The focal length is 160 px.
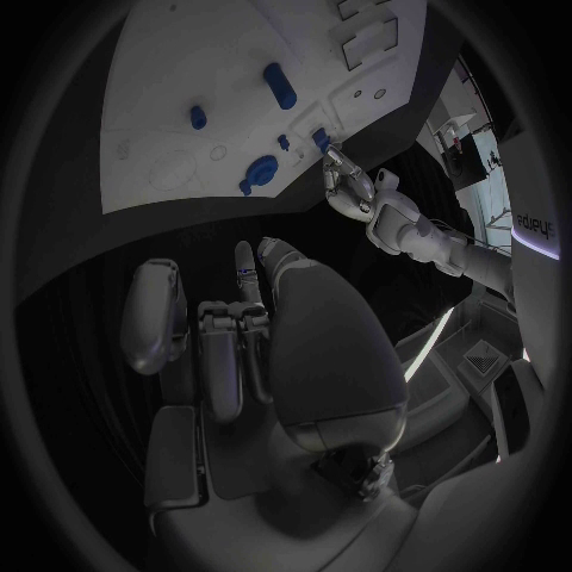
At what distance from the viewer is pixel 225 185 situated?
0.256 metres

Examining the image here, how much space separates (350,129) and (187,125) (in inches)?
11.75

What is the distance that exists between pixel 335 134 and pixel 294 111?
0.386 feet

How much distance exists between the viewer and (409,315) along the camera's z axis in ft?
3.157

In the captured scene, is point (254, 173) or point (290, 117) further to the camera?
point (254, 173)

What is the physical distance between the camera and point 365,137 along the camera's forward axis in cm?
30.4

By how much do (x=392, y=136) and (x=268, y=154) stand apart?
40.6 cm

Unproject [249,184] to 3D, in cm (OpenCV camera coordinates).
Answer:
(-6.2, -15.1, 26.9)

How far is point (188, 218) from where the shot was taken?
285 millimetres

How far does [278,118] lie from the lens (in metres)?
0.169

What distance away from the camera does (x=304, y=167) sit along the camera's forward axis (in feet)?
1.143

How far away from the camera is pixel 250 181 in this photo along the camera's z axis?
0.261 metres

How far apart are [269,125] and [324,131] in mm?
102

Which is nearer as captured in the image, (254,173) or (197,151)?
(197,151)

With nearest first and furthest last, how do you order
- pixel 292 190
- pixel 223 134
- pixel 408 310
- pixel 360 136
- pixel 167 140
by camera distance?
pixel 167 140 → pixel 223 134 → pixel 360 136 → pixel 292 190 → pixel 408 310

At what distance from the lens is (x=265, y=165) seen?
0.789 feet

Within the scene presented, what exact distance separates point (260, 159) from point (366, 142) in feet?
1.029

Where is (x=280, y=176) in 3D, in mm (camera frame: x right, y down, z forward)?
(-6, -203, 338)

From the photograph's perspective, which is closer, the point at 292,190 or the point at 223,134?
the point at 223,134

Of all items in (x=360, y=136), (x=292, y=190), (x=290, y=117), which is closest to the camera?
(x=290, y=117)

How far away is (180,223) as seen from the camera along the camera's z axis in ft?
0.920

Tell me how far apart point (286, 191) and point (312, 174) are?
0.088 m

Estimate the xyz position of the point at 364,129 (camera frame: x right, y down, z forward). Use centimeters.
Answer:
(18.1, -28.1, 26.4)
